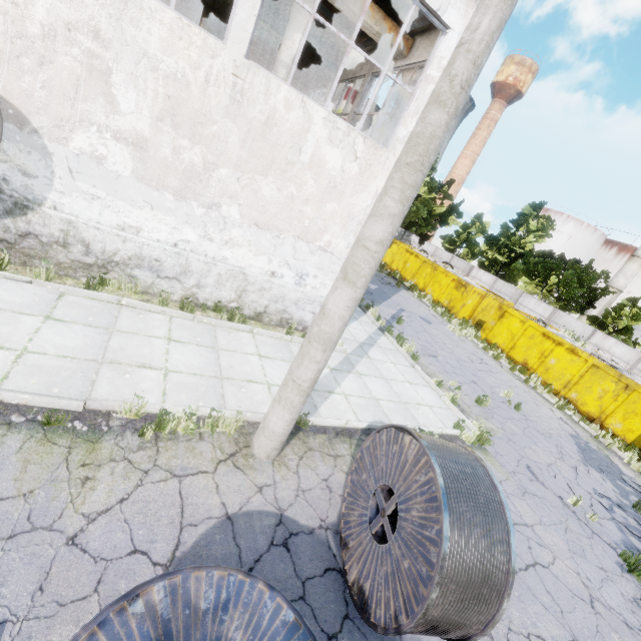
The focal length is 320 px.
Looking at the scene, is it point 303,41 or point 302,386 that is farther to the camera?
point 303,41

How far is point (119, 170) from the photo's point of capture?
20.7 ft

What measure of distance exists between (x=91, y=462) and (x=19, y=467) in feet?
2.15

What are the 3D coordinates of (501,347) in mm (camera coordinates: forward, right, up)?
(19562, 11034, -1620)

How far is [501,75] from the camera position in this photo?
6669 cm

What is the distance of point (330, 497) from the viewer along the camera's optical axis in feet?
16.4

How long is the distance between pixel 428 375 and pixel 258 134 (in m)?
9.00

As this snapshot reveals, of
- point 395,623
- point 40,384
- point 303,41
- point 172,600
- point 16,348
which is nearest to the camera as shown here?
point 172,600

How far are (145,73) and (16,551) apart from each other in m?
7.10

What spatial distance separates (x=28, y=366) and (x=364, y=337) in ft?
30.2

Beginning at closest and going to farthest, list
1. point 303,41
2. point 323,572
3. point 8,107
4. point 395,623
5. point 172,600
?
point 172,600
point 395,623
point 323,572
point 8,107
point 303,41

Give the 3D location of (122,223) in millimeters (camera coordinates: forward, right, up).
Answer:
(6777, -4183, 2044)

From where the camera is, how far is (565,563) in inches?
238

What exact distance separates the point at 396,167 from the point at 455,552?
3911mm

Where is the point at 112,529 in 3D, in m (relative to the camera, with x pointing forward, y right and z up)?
(3.42, -2.22, -2.23)

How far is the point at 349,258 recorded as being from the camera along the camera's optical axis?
3.98 metres

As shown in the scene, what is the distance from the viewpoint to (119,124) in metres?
5.95

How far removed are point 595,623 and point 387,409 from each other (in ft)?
15.7

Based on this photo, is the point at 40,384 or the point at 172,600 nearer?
the point at 172,600

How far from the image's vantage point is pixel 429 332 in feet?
54.6

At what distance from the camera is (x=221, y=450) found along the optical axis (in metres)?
4.88

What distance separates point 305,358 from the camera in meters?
4.40
